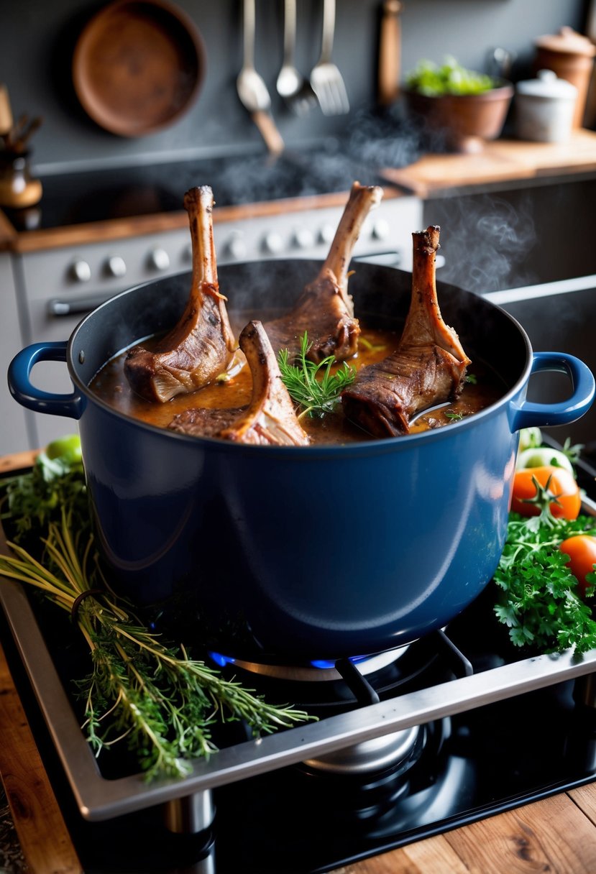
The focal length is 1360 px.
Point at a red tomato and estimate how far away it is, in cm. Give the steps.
Location: (556, 488)
Endpoints: (513, 486), (580, 497)
Size in pixels = √((580 − 513)² + (497 − 486)²) = 68 px
Actual size ≈ 6.7 cm
Depth = focal length × actual size ÷ size in pixels = 1360 × 6.7 ÷ 68 = 134.0 cm
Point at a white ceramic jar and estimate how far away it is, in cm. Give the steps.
Location: (544, 108)
Endpoints: (540, 141), (550, 70)
Size in pixels = √((550 − 540)² + (141 − 70)²) = 72 px
Actual size ≈ 12.7 cm
Depth = focal length × actual size ÷ size in pixels = 1360 × 12.7 ÷ 72 = 239.9 cm
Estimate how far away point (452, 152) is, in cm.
230.5
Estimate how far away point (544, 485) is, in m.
1.34
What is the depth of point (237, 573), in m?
1.12
